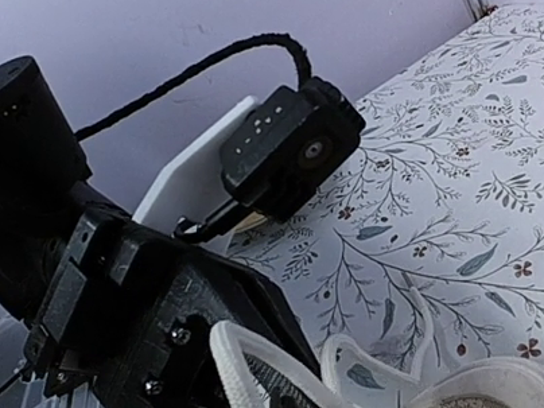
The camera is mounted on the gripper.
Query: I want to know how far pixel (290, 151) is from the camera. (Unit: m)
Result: 0.16 metres
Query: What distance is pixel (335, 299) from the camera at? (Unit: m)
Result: 0.35 metres
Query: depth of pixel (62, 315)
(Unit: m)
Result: 0.14 metres
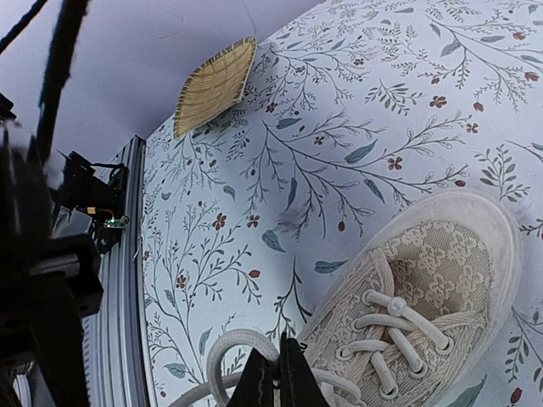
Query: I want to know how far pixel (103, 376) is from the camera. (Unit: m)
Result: 0.28 metres
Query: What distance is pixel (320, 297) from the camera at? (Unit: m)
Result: 0.20 metres
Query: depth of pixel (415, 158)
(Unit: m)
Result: 0.21 metres
